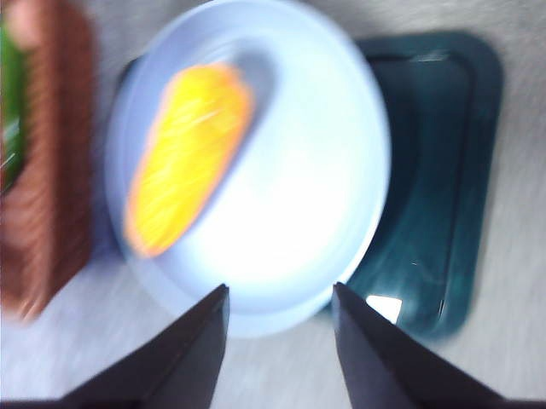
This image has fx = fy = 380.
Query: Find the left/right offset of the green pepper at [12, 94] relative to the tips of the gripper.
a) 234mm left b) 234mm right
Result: a
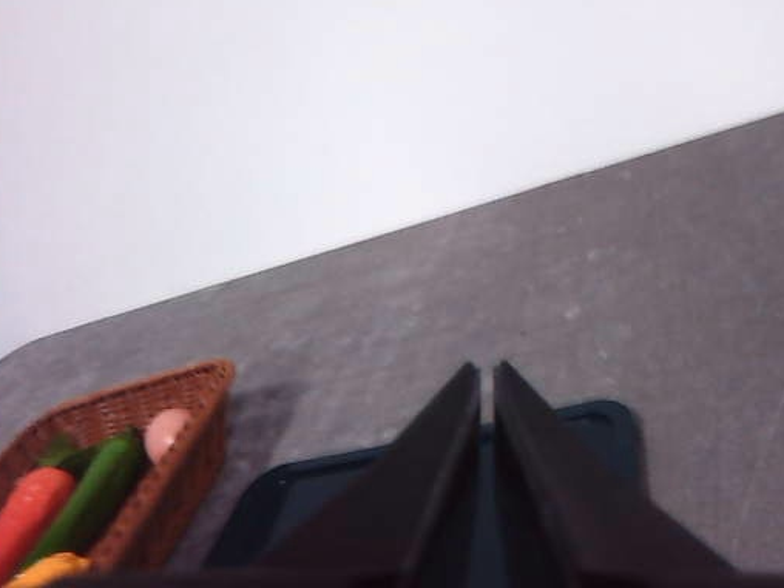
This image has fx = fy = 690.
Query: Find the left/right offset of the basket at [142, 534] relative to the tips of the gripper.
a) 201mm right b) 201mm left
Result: b
